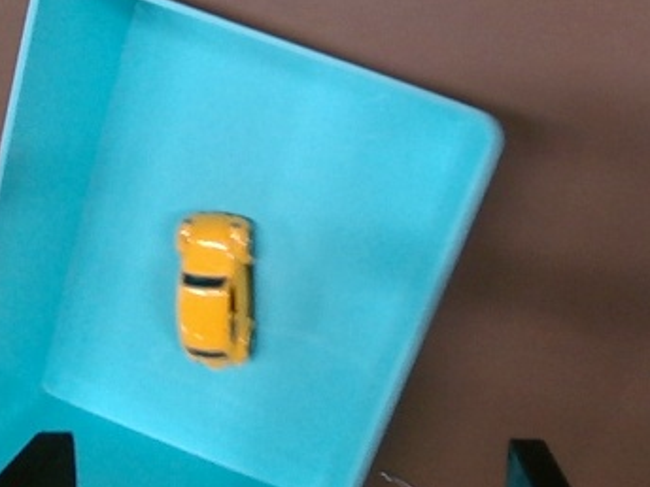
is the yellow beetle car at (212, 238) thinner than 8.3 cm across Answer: yes
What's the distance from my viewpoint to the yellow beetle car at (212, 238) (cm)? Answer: 46.6 cm.
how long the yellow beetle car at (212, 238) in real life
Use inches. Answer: Around 4.0 in long.
